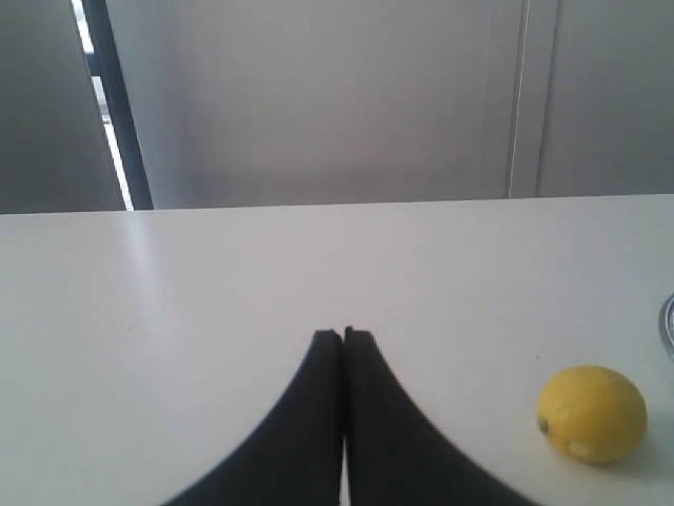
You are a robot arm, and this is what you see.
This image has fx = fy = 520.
### Is it the spot at pixel (431, 439) or the spot at pixel (595, 183) that's closer to the camera?
spot at pixel (431, 439)

### What is the depth value of the spot at pixel (524, 185) in centimetres? Just the number.
104.5

### Tell me the distance from the viewpoint to the spot at pixel (495, 364). In centimetres, please. Just the number.
41.3

### distance from camera to the spot at pixel (236, 378) in centimetres? Just the number.
41.0

### Find the distance between the spot at pixel (431, 439) and the spot at pixel (595, 183). In centimetres, please. Just the number.
107.7

### Now find how far the spot at pixel (592, 333) is from the spot at pixel (495, 364). In centimetres, please. Just the number.
9.7

### Need depth of the spot at pixel (592, 333) from the camera. In centimetres, please. Just the number.
44.3

### depth from camera for the spot at pixel (15, 117)
In centimetres, please. Just the number.
100.4

